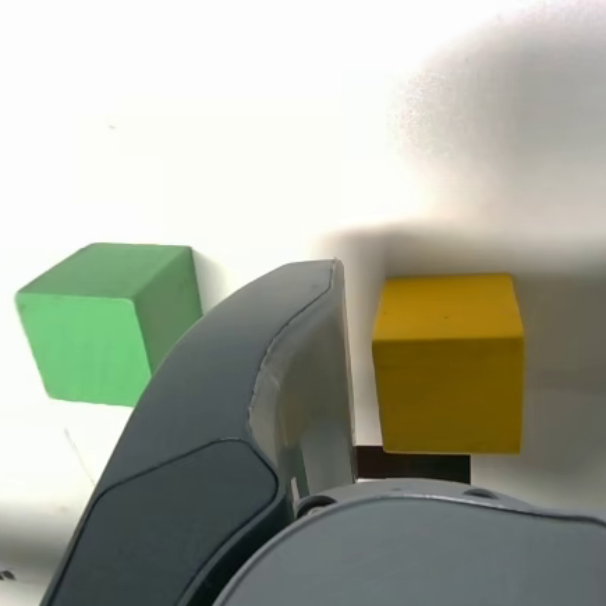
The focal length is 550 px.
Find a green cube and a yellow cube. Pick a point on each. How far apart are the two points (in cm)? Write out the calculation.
Green cube: pixel (105, 315), depth: about 15.7 cm
Yellow cube: pixel (447, 336), depth: about 14.2 cm
Difference in the image plane: about 9.6 cm
Depth difference = 15.7 - 14.2 = 1.5 cm
Straight-line distance = sqrt(difference in the image plane^2 + depth difference^2) = sqrt(9.6^2 + 1.5^2) = 9.7 cm
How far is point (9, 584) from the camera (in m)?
0.32
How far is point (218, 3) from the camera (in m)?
0.15
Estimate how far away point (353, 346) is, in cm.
19.6
